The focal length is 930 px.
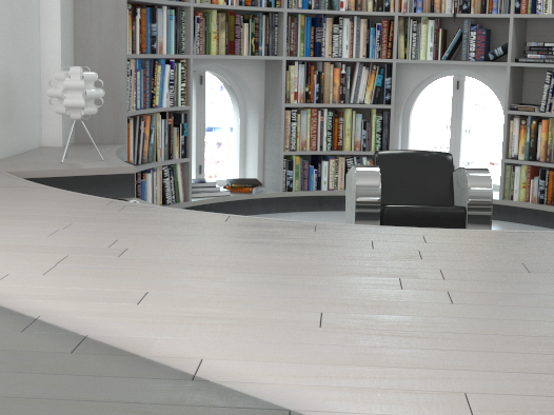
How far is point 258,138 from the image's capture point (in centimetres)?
791

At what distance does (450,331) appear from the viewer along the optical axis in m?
2.22

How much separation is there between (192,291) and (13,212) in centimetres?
138

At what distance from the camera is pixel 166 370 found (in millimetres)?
1919

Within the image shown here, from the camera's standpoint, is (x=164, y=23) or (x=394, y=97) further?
(x=394, y=97)

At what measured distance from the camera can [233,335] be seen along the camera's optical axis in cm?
216

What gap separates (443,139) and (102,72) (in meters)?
26.6

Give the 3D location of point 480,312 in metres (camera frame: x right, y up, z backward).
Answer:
(0.52, -0.27, -2.39)

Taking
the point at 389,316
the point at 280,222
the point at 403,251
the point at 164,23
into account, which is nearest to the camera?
the point at 389,316

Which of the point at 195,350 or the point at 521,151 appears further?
the point at 521,151

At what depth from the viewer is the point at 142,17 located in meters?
6.45

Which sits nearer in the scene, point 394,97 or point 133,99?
point 133,99

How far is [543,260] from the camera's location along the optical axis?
3001mm

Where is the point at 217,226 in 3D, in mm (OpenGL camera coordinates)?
(-218, -71, -3439)

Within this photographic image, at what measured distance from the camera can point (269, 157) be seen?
7843 millimetres

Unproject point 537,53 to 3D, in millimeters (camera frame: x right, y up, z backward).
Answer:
(2048, 1212, -7277)

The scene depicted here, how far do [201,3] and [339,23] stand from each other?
1.31m

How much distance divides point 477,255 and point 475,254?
0.02 metres

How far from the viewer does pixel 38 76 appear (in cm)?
582

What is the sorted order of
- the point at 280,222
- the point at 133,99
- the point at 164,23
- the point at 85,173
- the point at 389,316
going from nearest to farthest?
the point at 389,316
the point at 280,222
the point at 85,173
the point at 133,99
the point at 164,23

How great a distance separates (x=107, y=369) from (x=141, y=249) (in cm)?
114

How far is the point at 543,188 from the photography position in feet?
24.2

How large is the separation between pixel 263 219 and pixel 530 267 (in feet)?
3.63
